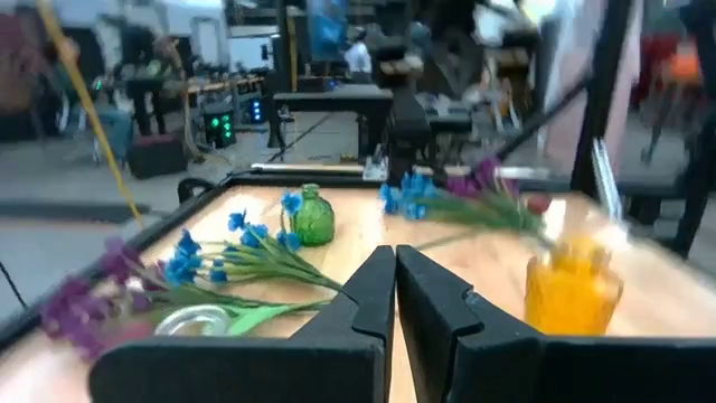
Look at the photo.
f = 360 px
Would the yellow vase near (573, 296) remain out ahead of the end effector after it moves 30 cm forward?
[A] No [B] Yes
[A] No

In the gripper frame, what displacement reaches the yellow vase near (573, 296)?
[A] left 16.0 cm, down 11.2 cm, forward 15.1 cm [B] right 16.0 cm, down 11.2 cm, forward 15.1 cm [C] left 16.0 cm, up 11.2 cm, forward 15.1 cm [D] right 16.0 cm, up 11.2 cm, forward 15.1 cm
[B] right 16.0 cm, down 11.2 cm, forward 15.1 cm

